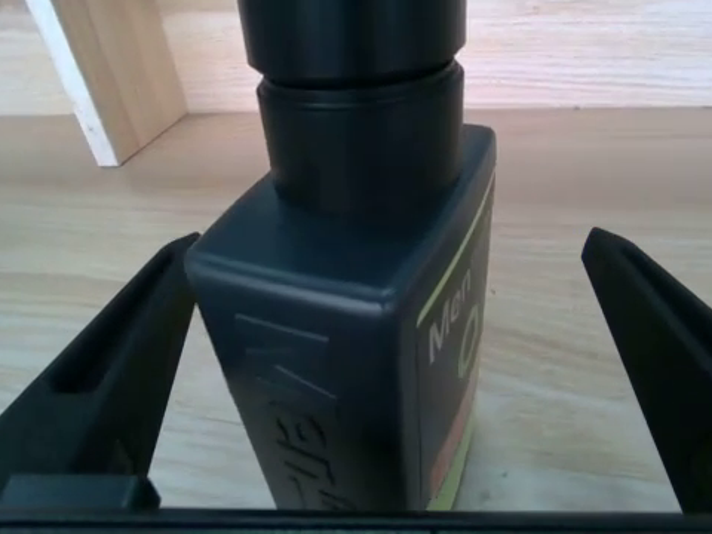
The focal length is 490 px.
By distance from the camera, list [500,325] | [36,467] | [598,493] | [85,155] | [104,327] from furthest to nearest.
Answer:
[85,155]
[500,325]
[598,493]
[104,327]
[36,467]

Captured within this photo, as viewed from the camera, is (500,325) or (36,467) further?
(500,325)

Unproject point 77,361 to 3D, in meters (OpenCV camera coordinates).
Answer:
(-0.046, 0.016, 0.080)

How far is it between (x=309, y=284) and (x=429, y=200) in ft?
0.078

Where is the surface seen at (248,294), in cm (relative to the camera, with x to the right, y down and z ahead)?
(-1.4, 0.4, 6.4)

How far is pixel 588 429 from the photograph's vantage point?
154mm

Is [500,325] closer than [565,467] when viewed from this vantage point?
No

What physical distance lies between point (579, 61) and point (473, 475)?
0.308 metres

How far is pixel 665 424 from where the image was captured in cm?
8.7

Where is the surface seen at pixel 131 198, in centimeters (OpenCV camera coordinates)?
(-14.7, -4.5, 31.7)

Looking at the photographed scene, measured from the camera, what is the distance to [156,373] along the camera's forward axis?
9.0 centimetres

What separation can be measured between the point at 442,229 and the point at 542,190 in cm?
22.5

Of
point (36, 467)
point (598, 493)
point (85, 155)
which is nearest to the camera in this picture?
point (36, 467)

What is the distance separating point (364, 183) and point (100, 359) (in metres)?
0.054

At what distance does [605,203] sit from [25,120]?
49.8 cm

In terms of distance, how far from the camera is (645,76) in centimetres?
33.2

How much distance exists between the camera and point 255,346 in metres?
0.070

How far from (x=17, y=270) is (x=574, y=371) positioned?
28.3cm

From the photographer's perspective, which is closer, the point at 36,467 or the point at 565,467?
the point at 36,467

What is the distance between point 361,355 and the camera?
2.43 inches

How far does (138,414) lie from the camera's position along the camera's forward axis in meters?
0.082

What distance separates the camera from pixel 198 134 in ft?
1.287

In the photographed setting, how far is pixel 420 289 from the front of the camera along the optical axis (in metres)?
0.062
